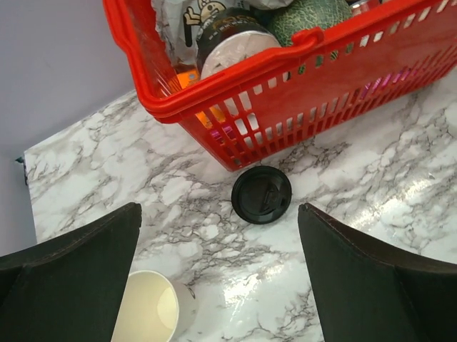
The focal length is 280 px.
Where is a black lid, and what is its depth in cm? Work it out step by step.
Location: (262, 190)
Edge pixels: (231, 195), (290, 195)
Apparent span = 290 - 231 = 59 px
Physical span ≈ 8.9 cm
Distance = focal length · physical span / apparent span = 280 · 8.9 / 59 = 42.2 cm
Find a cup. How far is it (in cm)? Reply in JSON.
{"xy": [158, 310], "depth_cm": 40.6}
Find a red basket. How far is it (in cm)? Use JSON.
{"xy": [402, 42], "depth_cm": 29.5}
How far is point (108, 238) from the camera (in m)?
0.111
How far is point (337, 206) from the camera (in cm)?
40.6
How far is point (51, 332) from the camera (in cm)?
7.6
